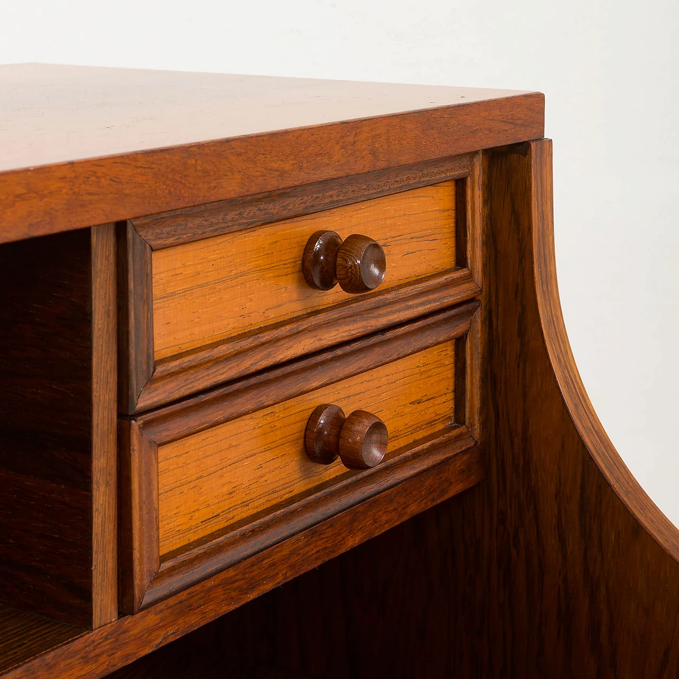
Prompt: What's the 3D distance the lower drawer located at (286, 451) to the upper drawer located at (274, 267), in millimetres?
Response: 71 millimeters.

